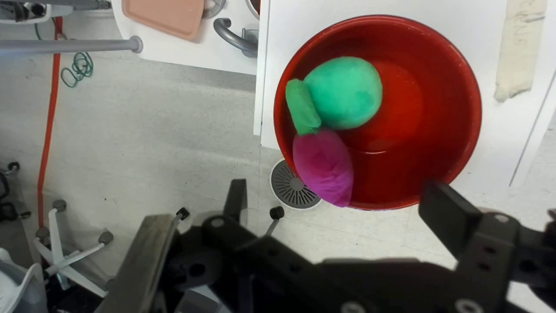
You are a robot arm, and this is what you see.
<question>What's the distance to the rounded mint-green plush toy at x=345, y=93 from the camera position?
(1) 25.0 cm
(2) 8.7 cm
(3) 5.2 cm
(4) 14.8 cm</question>
<answer>(1)</answer>
<question>What's the distance to the spot at pixel x=384, y=184 from the camera position?
(1) 56.3 cm
(2) 28.8 cm</question>
<answer>(2)</answer>
<question>What's the distance to the spot at pixel x=92, y=21 from the camera position?
(1) 66.8 cm
(2) 142.8 cm</question>
<answer>(2)</answer>
<question>What's the distance to the spot at pixel x=81, y=173 from the camera position?
(1) 362.2 cm
(2) 180.7 cm</question>
<answer>(2)</answer>
<question>What's the distance to the spot at pixel x=276, y=45 from the camera position?
(1) 31.5 cm
(2) 18.6 cm</question>
<answer>(1)</answer>
<question>What's the distance to the spot at pixel x=470, y=222 from the camera position?
(1) 12.4 cm
(2) 6.3 cm
(3) 8.8 cm</question>
<answer>(1)</answer>
<question>does the camera sit more than 300 cm from the spot at pixel x=263, y=227
(1) Yes
(2) No</question>
<answer>(2)</answer>
